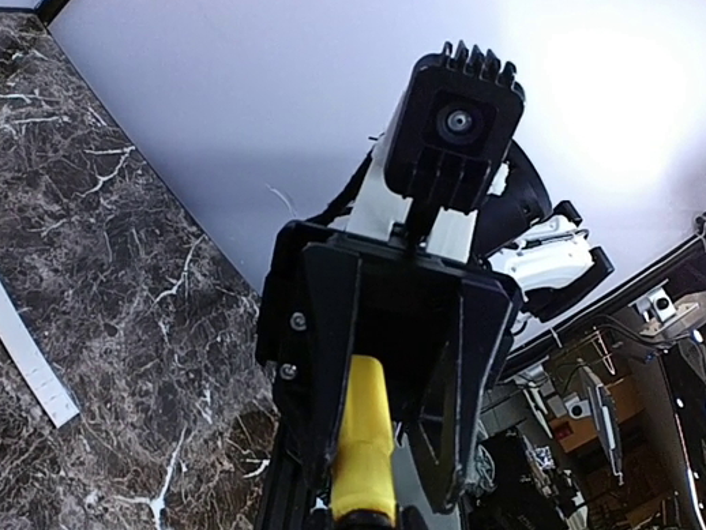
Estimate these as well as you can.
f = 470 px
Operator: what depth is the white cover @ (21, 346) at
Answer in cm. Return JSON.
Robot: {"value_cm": 31.4}
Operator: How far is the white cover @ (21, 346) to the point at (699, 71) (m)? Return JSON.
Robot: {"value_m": 1.000}
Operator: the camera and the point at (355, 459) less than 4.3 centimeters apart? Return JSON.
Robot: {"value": false}
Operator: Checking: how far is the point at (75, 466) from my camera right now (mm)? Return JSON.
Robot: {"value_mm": 302}
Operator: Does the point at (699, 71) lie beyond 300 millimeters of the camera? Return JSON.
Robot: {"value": true}
